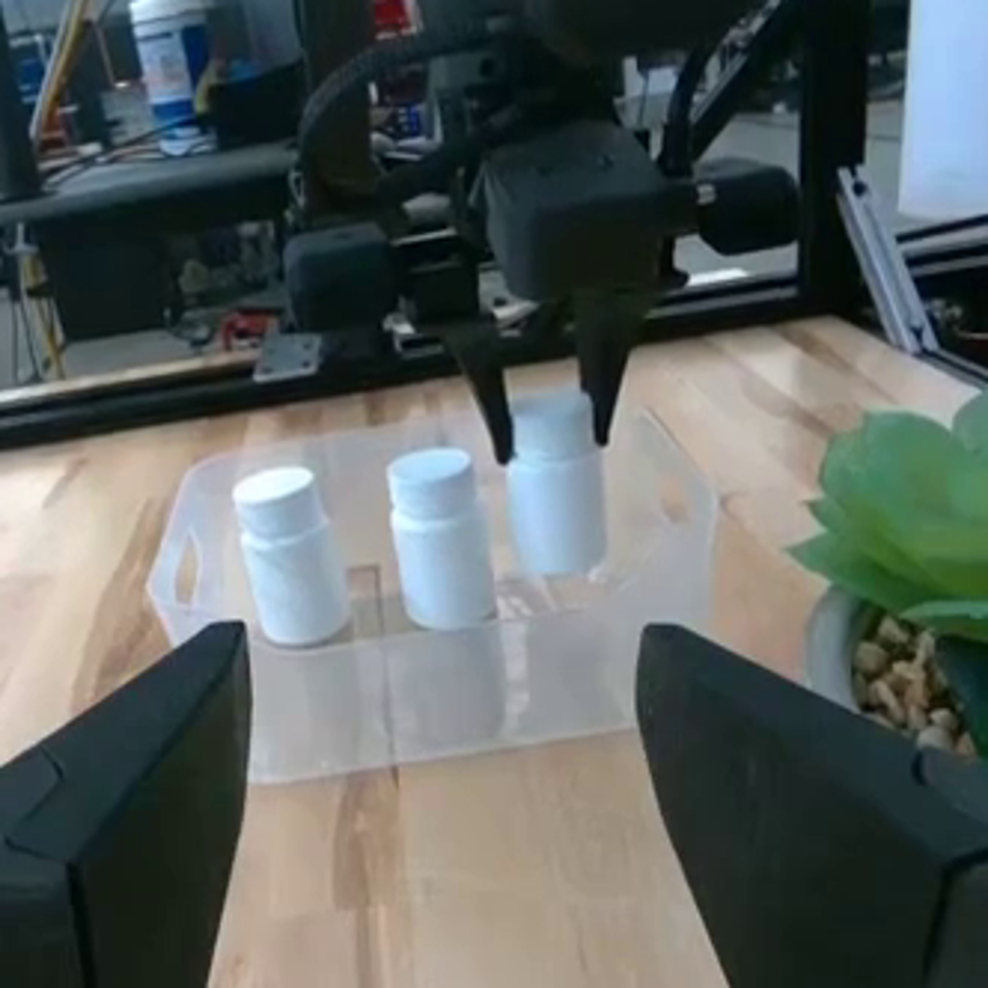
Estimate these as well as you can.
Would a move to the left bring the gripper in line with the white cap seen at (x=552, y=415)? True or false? false
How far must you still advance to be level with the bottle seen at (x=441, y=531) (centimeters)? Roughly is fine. approx. 28 cm
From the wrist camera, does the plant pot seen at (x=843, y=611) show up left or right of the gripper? right
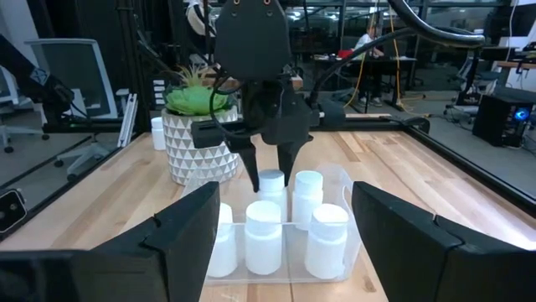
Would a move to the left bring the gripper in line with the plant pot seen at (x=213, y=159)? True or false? true
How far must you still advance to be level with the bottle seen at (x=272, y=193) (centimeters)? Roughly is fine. approx. 21 cm
